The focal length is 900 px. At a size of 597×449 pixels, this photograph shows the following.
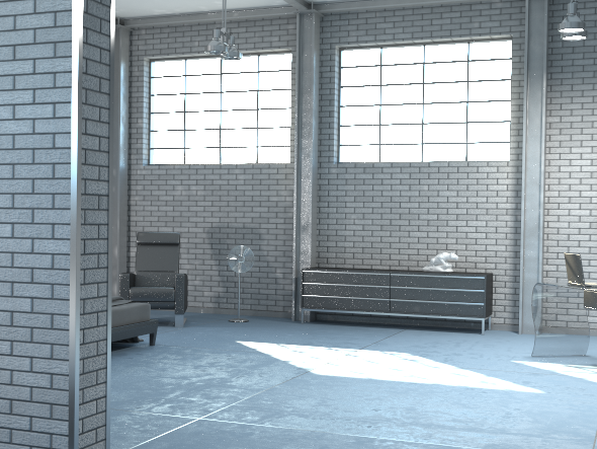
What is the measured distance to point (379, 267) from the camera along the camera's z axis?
1125cm

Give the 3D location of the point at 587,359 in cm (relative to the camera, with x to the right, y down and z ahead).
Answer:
(273, 127, 851)

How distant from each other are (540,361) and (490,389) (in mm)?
1677

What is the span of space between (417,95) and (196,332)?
4062mm

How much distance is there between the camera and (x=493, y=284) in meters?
10.7

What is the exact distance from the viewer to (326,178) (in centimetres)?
1150

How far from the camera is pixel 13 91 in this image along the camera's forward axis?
14.3ft

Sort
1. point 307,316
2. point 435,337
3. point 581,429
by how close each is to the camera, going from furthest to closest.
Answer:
point 307,316
point 435,337
point 581,429

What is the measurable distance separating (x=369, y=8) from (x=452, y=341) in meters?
4.22

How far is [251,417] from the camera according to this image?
18.8ft

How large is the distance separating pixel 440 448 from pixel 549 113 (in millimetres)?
6423

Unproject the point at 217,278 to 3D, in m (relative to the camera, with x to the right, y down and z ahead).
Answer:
(-1.10, 0.72, 12.05)

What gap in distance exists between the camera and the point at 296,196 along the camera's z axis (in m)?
11.4

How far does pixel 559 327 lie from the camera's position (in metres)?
8.63

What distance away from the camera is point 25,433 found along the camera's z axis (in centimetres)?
433

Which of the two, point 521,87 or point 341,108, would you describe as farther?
point 341,108

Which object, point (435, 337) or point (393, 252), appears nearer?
point (435, 337)

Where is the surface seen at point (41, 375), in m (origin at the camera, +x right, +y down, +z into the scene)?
(-1.24, 0.73, 4.29)

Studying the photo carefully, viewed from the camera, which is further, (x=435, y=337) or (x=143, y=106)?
(x=143, y=106)

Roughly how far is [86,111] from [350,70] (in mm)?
7633

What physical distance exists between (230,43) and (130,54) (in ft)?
8.78

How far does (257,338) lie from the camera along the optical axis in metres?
9.63

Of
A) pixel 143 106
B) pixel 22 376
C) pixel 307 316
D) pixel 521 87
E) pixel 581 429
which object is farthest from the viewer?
pixel 143 106
